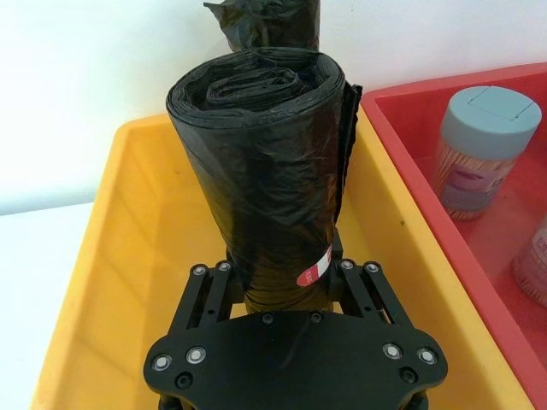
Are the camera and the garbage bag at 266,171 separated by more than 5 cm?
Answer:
yep
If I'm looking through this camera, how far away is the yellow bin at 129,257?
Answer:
21.1 cm
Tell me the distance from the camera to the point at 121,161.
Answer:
22.7 cm
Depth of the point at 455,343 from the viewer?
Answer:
13.5 cm
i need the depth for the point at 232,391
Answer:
8.9 cm
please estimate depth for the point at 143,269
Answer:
22.8 cm
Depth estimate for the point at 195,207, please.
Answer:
28.8 cm
